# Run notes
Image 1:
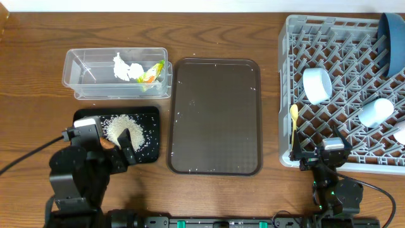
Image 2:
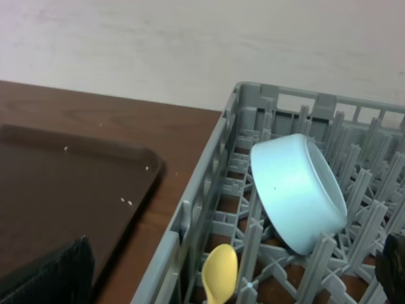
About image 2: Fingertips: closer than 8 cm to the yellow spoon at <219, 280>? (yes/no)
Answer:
no
